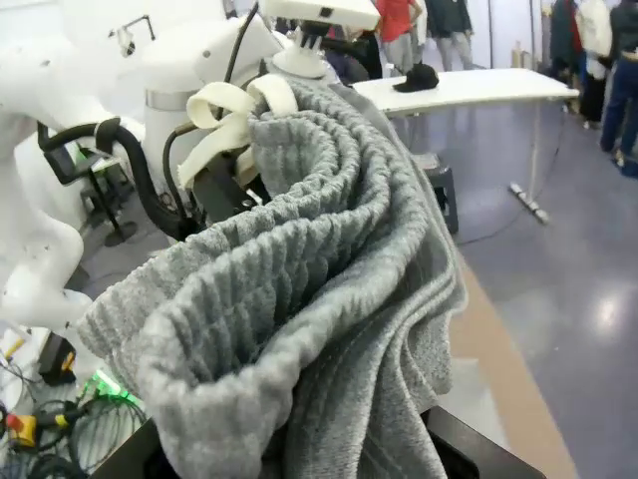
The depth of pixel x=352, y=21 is 20.0 cm.
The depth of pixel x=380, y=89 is 174.5 cm.
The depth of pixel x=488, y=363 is 48.3 cm.
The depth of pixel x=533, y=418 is 39.3 cm.
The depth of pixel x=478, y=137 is 295.4 cm.
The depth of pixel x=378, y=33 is 317.9 cm.
